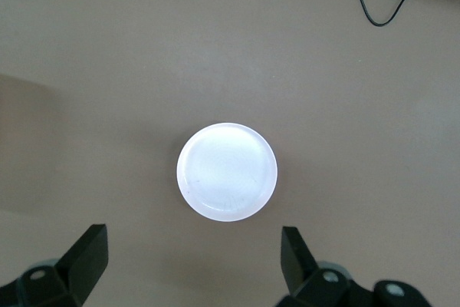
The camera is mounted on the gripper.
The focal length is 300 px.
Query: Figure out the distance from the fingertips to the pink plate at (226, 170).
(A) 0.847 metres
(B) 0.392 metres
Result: B
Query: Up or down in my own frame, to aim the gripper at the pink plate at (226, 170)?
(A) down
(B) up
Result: A
